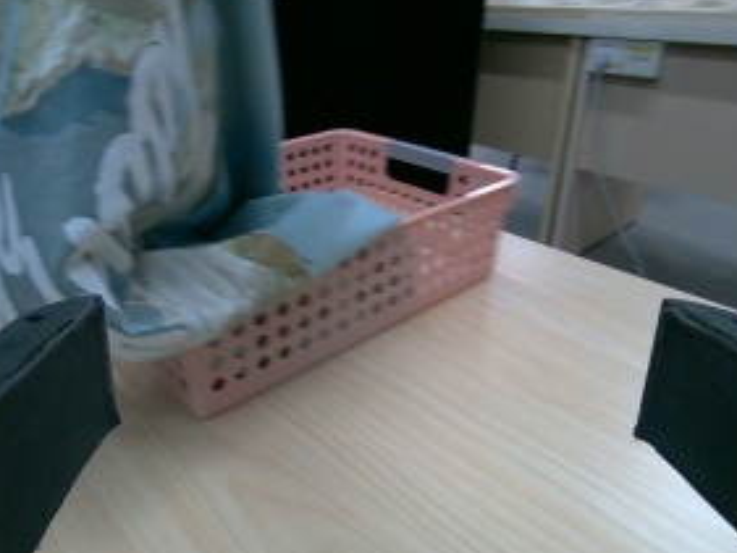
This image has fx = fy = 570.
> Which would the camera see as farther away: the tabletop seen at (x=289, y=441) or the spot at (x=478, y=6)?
The spot at (x=478, y=6)
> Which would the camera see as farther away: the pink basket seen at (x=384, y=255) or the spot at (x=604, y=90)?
The spot at (x=604, y=90)
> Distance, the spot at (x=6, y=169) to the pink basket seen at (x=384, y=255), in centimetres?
21.7 cm
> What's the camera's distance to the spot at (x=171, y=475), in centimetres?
28.1 cm
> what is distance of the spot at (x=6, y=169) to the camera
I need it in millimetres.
192 mm
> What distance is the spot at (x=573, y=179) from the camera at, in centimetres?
174.3 cm
